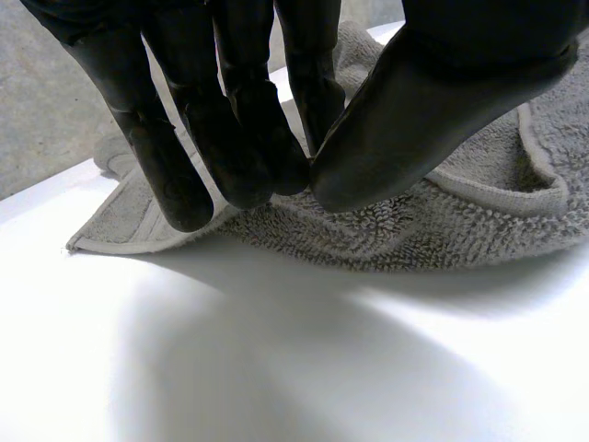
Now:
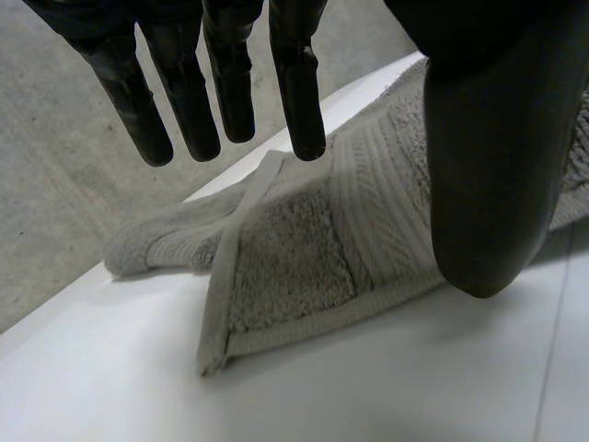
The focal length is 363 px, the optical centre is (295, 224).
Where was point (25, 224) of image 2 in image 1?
[79, 92]
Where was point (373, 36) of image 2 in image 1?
out of view
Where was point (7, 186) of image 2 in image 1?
[69, 57]
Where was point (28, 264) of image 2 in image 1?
[78, 126]
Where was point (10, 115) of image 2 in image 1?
out of view
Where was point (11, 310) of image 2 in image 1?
[62, 159]
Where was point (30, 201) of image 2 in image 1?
[85, 74]
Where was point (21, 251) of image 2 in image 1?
[74, 114]
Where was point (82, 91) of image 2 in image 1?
out of view
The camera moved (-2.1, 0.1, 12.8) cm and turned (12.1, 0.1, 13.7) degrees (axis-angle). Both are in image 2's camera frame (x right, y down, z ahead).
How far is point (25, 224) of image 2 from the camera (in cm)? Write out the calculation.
Same point in image 1: (79, 92)
Lens distortion: small
Without the rotation = (79, 92) rotated by (-12.1, -0.1, -13.7) degrees = (71, 225)
Shift in x = 71 - 25 = 46 px
Pixels from centre = 71 - 295 = -224 px
Depth = (focal length × move right - pixels from centre × move ahead) / shift = (363 × (-2.1) - (-224) × 12.8) / 46 = (-762.3 - (-2867.2)) / 46 = 2104.9 / 46 = 45.8 cm
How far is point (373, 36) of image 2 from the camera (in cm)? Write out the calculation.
Same point in image 1: out of view, so can't triangulate
Depth by eye ≈ 105.2 cm
